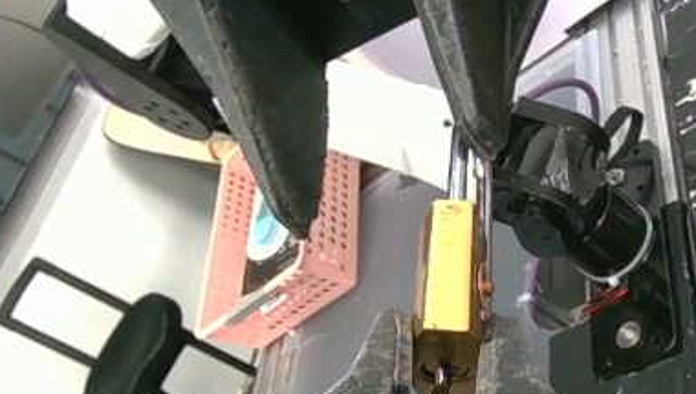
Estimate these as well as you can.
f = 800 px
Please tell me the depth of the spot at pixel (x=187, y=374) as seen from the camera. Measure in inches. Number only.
93.6
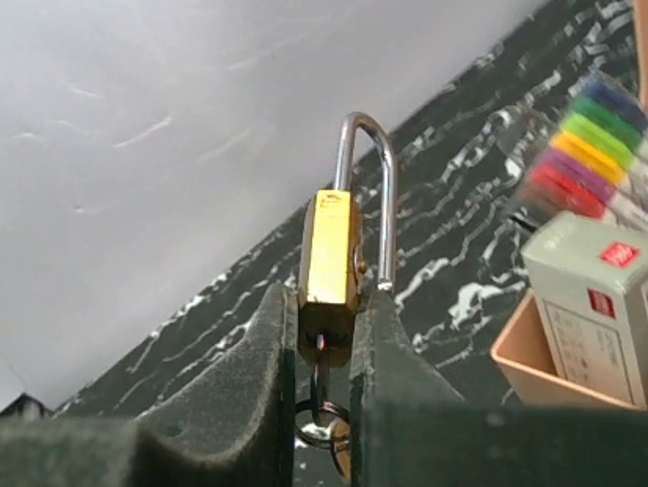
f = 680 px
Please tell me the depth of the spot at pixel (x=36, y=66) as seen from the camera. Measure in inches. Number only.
23.6
